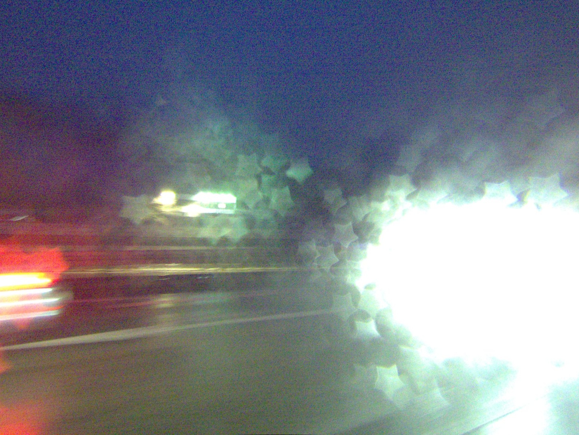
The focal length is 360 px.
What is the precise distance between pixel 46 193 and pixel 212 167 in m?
10.8

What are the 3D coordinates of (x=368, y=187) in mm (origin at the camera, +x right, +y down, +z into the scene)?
(7715, -2842, 35297)

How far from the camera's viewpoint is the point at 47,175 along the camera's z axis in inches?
861

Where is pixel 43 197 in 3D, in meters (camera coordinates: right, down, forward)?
(-14.67, -1.17, 20.77)

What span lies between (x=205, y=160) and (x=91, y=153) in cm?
752

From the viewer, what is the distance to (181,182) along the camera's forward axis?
25.7 metres

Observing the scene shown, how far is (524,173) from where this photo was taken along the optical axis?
24007mm

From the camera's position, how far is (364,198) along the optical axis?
3334 cm

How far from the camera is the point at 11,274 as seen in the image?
11.6ft

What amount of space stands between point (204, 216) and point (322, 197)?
9897mm

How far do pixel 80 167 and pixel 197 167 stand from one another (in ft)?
23.6

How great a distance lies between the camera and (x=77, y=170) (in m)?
21.5

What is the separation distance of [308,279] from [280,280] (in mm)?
788

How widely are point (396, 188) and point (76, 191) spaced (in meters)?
26.8

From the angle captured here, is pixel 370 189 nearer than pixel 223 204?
No

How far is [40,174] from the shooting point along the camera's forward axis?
20689mm

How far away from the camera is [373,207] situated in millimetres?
32895

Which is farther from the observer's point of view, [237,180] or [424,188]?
[424,188]

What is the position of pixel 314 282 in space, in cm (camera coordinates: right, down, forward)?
(64, 158, 910)

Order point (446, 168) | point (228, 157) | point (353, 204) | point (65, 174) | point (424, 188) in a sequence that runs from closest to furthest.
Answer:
point (65, 174), point (228, 157), point (446, 168), point (353, 204), point (424, 188)

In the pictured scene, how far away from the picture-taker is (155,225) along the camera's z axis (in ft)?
131

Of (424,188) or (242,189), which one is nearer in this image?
(242,189)

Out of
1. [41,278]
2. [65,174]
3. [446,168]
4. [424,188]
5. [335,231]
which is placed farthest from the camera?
[424,188]
